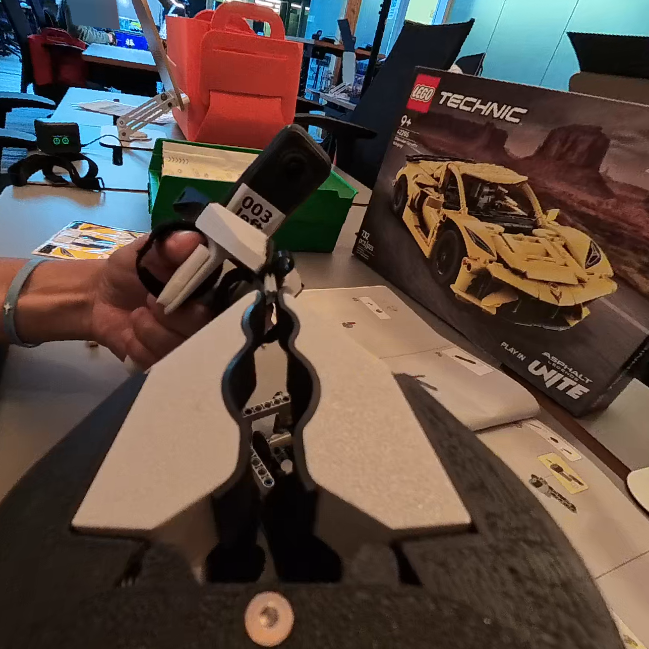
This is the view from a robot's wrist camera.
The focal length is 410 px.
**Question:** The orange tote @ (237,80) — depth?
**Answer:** It's 0.972 meters away.

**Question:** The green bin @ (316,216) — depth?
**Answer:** It's 0.614 meters away.

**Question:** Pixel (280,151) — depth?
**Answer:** It's 0.278 meters away.

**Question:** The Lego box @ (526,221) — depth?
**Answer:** It's 0.459 meters away.

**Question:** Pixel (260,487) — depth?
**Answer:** It's 0.244 meters away.

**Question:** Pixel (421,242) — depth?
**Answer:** It's 0.567 meters away.

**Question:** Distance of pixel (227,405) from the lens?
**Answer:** About 0.084 meters.

